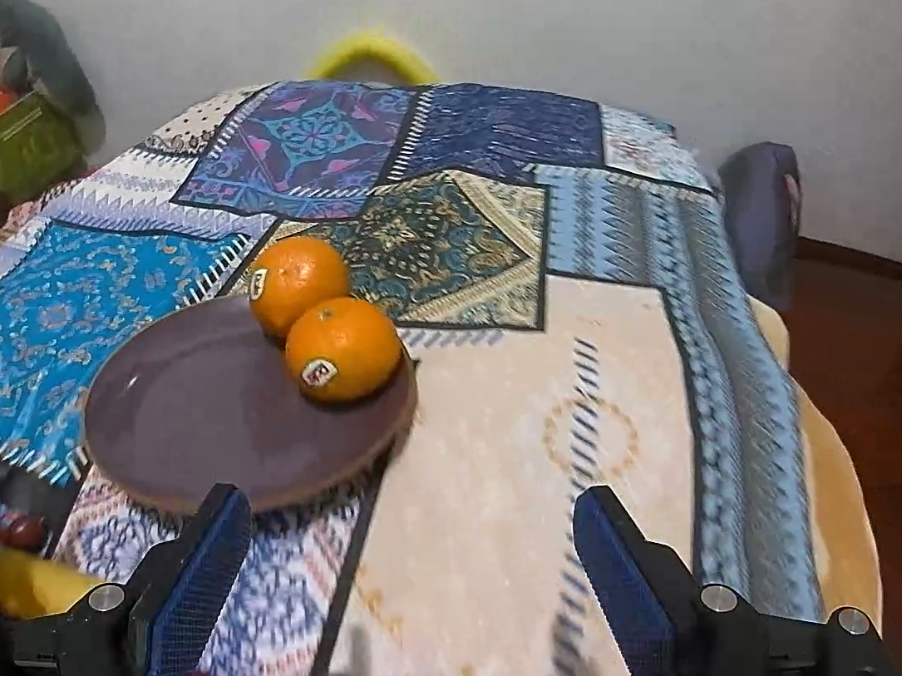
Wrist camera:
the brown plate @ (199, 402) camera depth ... 28.5 cm.
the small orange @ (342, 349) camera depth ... 26.1 cm.
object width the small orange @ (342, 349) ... 5.8 cm.
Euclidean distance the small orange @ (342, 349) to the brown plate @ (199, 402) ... 9.7 cm.
